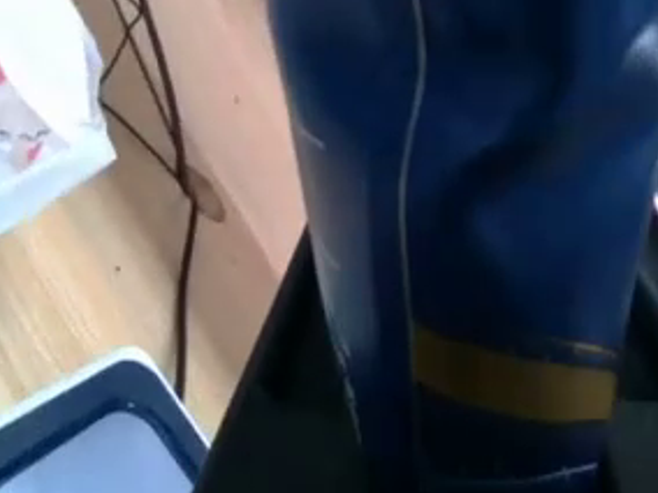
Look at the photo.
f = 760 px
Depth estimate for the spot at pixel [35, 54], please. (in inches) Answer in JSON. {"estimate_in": 13.0}
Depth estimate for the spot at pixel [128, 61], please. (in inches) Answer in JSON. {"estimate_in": 21.1}
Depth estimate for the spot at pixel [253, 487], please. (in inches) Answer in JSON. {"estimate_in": 2.8}
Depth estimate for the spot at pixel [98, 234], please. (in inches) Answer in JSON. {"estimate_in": 15.7}
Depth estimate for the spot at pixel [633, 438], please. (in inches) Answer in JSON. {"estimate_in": 2.9}
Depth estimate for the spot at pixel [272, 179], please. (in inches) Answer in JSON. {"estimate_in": 21.6}
